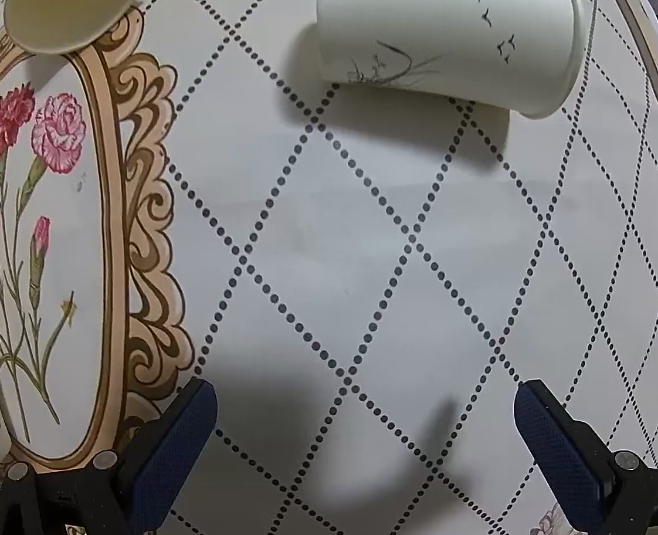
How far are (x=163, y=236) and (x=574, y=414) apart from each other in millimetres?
217

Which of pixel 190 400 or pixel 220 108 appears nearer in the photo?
pixel 190 400

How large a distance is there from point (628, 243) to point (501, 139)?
100 mm

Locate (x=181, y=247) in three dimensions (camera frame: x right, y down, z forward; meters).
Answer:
(-0.059, -0.008, 0.136)

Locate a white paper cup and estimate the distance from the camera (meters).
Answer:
(447,33), 0.091 meters

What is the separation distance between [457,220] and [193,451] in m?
0.131

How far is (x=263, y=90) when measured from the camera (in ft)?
0.454

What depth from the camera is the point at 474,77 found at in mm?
104

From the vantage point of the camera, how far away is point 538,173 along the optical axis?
0.146 meters

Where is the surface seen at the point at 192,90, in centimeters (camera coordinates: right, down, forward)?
(-6.1, -7.7, 13.6)

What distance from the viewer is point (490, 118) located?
0.474ft

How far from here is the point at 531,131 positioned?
0.478ft

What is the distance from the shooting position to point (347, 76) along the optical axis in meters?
0.119

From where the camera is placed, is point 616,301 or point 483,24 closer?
point 483,24

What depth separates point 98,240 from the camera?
0.134m

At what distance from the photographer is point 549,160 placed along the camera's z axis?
0.147 m

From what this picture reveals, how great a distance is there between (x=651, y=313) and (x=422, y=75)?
0.633 ft
